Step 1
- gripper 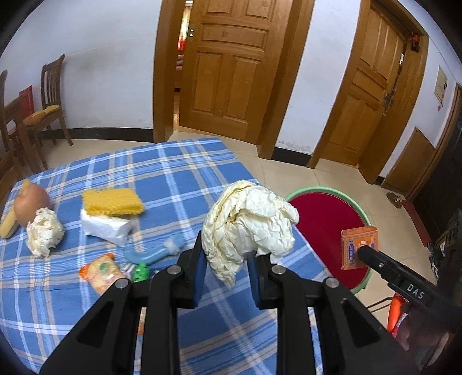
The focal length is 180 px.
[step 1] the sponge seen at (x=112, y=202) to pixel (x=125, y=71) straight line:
1.312 meters
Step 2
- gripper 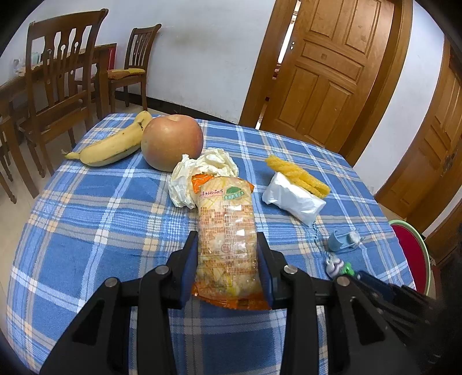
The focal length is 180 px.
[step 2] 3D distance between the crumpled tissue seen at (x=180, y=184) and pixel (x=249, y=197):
0.062 meters
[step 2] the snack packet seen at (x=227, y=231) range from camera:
0.109 meters
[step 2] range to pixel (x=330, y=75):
1.038 meters
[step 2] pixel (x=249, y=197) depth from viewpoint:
0.132 meters
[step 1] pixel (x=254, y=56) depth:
1.070 meters
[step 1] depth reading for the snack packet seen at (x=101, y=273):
0.135 meters
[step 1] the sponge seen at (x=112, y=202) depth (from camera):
0.188 meters
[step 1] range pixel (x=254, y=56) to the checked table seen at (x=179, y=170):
1.290 meters
